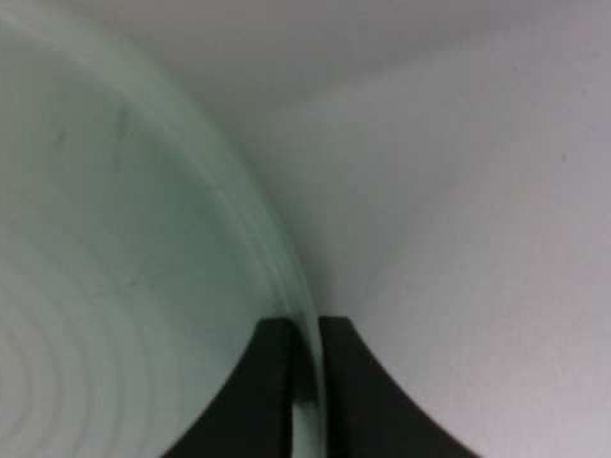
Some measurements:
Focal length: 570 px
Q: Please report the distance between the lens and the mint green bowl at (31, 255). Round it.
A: 13 cm
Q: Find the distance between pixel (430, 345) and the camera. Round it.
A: 15 cm
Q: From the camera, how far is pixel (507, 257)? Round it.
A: 14 cm
